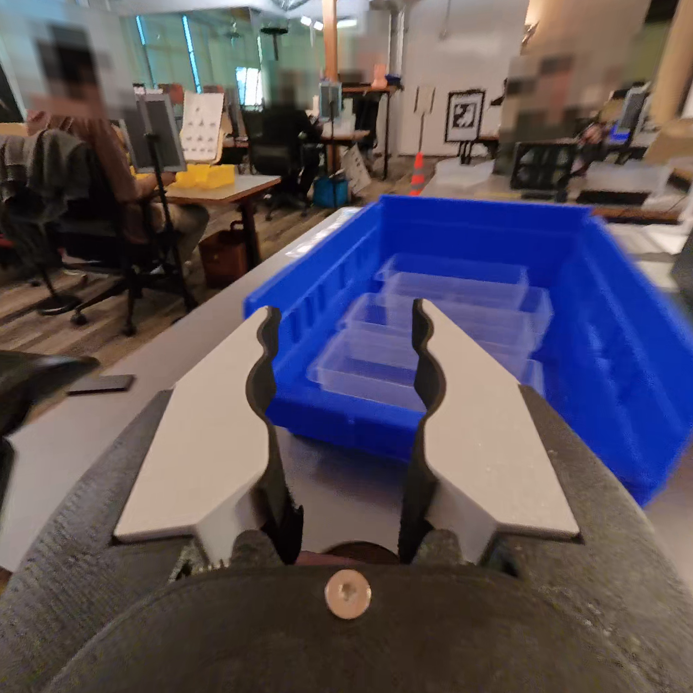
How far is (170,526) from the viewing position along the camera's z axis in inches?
2.46

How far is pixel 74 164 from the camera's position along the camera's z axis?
59.16 inches

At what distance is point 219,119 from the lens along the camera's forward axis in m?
2.509

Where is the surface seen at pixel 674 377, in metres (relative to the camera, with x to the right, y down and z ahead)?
(0.145, 0.013, 0.163)

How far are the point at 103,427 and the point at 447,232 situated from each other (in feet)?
1.206

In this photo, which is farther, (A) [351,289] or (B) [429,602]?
(A) [351,289]

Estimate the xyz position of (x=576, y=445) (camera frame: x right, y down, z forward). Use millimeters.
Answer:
(48, 20, 76)

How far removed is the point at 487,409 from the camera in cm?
8.5

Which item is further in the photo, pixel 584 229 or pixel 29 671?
pixel 584 229

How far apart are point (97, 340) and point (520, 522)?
240.8 centimetres

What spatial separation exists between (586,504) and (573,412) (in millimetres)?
217

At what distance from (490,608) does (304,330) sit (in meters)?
0.228

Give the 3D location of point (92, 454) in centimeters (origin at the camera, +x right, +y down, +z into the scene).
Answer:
(-16.8, 7.1, 24.3)

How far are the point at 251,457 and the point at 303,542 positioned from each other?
142 millimetres

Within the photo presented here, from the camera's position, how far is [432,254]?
0.420 meters

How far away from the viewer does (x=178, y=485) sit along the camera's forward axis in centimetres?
6.9

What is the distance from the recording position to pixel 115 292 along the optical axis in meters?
2.280

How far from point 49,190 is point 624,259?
77.18 inches

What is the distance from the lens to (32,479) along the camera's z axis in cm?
22.8

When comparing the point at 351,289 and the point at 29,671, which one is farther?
the point at 351,289

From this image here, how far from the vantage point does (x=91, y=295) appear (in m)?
2.477
